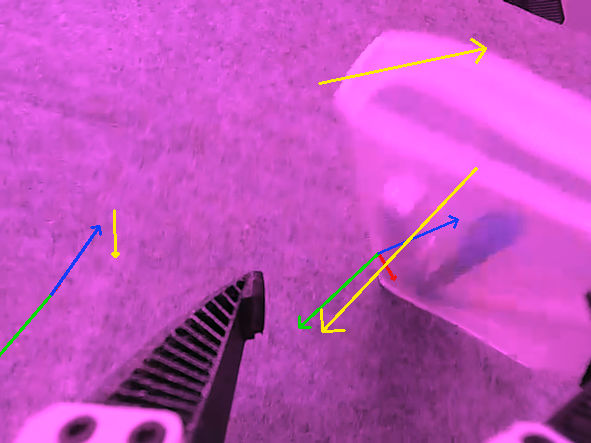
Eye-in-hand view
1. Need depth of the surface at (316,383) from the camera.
roughly 27.5 centimetres
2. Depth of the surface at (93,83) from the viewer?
roughly 31.1 centimetres
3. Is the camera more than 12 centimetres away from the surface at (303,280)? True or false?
true
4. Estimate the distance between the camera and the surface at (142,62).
roughly 32.6 centimetres
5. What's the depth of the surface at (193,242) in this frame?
roughly 28.8 centimetres
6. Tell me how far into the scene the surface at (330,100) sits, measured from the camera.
roughly 35.3 centimetres
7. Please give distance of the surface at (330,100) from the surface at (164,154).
roughly 14.4 centimetres
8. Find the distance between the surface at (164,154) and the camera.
roughly 30.4 centimetres
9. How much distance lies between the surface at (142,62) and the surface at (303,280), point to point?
roughly 20.8 centimetres
